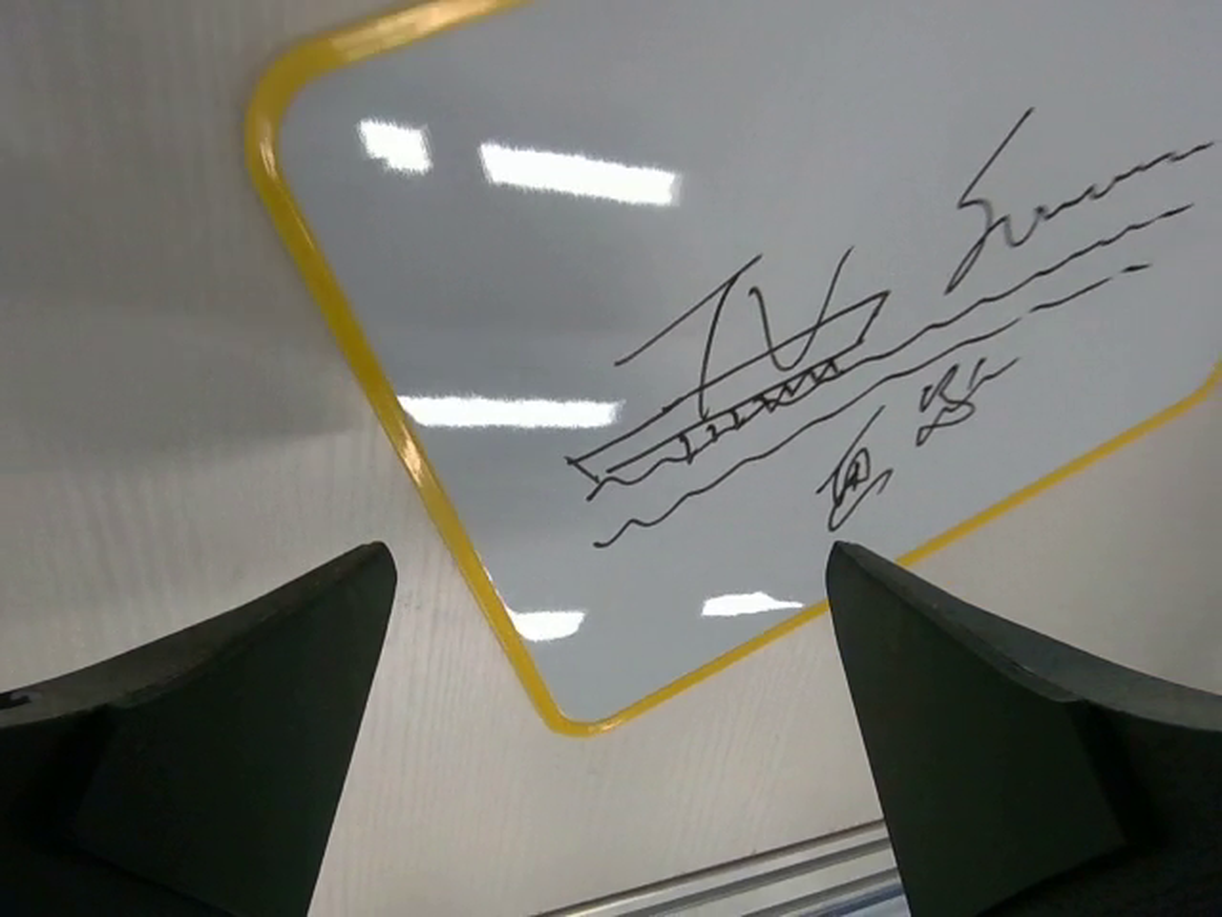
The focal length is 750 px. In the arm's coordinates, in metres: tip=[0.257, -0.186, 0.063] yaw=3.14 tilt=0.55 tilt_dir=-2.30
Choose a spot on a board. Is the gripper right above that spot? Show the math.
Board: pixel (701, 291)
Where the gripper would land: (529, 443)
Gap right in the image: about 0.048 m
Gap up in the image: about 0.035 m
Image right, in the arm's axes = (cos(yaw), sin(yaw)) = (cos(3.14), sin(3.14)) = (-1.000, 0.002)
Image up, in the arm's axes = (-sin(yaw), cos(yaw)) = (-0.002, -1.000)
Move = gap right * image right + gap up * image up = 0.048 * (-1.000, 0.002) + 0.035 * (-0.002, -1.000) = (-0.048, -0.035) m
New position = tip + move = (0.257, -0.186) + (-0.048, -0.035) = (0.209, -0.221) m
Distance to move = sqrt((-0.048)^2 + (-0.035)^2) = 0.059 m
Lined up (within 0.02 m)? 0.059 >= 0.02, so no
